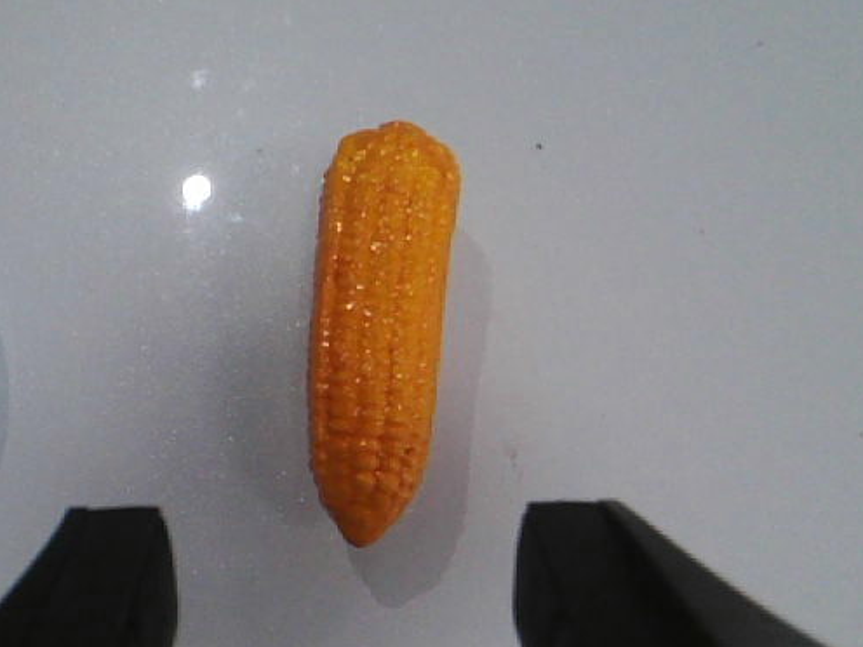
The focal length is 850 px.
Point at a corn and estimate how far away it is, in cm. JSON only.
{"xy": [392, 180], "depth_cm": 27.1}
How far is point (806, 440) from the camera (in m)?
0.28
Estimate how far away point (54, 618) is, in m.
0.09
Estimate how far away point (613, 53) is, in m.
0.33
